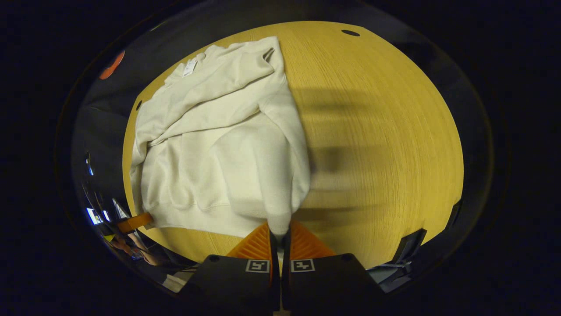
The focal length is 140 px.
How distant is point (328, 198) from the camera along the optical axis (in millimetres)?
166

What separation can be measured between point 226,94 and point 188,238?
325mm

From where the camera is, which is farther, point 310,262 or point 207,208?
point 207,208

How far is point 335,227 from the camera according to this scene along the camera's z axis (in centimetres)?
16.0

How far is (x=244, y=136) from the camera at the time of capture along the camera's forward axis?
17.2cm

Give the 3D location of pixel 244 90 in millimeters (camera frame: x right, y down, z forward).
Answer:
(-59, -130, 193)

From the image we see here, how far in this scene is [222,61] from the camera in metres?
0.207

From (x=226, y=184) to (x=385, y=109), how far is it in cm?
26.6

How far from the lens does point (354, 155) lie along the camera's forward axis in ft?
0.542

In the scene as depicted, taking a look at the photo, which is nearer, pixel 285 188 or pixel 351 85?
pixel 285 188

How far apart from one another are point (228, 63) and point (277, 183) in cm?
26.6

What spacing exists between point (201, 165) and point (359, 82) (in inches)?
11.56

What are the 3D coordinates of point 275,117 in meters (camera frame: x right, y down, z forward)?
(-0.008, -0.062, 0.166)

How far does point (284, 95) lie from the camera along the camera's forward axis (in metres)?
0.181

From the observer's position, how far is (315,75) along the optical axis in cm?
18.6

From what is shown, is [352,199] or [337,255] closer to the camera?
[337,255]

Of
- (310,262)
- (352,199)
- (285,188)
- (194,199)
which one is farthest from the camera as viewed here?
(194,199)

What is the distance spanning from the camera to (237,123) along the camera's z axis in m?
0.189

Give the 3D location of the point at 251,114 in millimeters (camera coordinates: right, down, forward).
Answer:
(-42, -74, 183)

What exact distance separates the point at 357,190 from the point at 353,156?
5.1cm

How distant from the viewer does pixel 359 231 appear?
0.152 meters

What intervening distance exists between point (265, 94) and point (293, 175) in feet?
0.450

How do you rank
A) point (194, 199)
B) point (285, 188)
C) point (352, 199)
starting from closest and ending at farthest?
point (285, 188) < point (352, 199) < point (194, 199)
